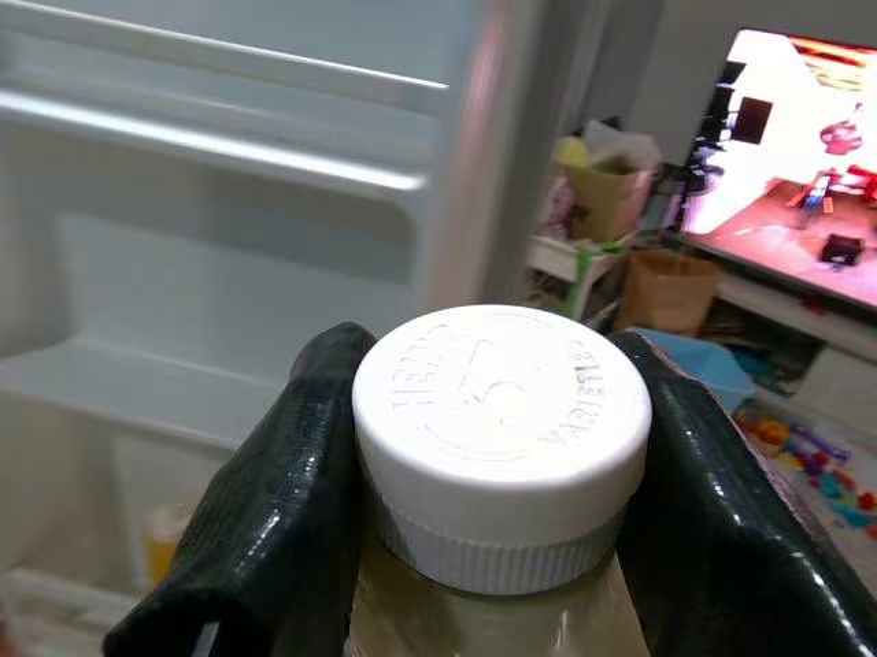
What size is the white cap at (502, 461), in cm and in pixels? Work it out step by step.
Physical span ≈ 3.9 cm
Endpoints: (502, 307), (502, 594)
Apparent span = 594 − 307 = 287 px
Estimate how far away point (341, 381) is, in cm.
7.1
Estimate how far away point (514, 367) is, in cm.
7.3
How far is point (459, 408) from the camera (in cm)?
6.6
